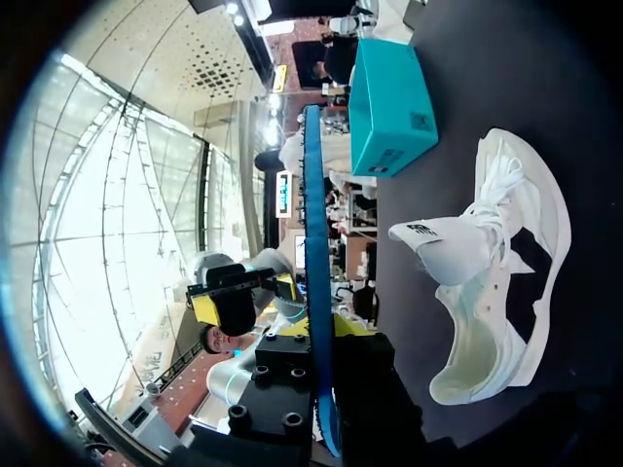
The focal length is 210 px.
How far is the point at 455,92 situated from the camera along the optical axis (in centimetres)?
23.3

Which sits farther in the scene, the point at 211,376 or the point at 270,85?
the point at 270,85

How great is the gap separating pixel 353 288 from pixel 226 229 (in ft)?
15.055

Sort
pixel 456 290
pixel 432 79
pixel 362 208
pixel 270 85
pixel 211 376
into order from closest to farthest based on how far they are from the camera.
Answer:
pixel 456 290 → pixel 432 79 → pixel 211 376 → pixel 362 208 → pixel 270 85

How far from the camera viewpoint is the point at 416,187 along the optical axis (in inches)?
18.78

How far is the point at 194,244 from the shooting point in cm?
478.6

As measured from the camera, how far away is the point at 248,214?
5943mm

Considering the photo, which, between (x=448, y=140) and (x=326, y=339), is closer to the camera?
(x=326, y=339)

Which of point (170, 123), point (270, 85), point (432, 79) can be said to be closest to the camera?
point (432, 79)

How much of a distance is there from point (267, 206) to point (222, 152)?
2.438 m

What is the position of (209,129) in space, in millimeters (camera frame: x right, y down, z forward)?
(-3439, -3250, 4737)

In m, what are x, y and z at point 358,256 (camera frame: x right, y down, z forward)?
(0.456, 0.235, 2.801)

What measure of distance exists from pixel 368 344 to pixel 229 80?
21.366 feet

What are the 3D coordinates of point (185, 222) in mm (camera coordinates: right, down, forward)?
(-3686, -447, 4468)

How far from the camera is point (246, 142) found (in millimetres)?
5301

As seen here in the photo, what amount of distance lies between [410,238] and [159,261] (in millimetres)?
5181

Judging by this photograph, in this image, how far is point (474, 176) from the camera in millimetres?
242

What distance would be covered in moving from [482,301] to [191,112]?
661.4 cm

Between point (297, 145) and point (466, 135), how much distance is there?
4.483ft

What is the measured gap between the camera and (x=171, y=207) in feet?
12.991

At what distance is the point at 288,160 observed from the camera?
57.38 inches

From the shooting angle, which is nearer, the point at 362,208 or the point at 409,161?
the point at 409,161

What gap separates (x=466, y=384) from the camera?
123mm
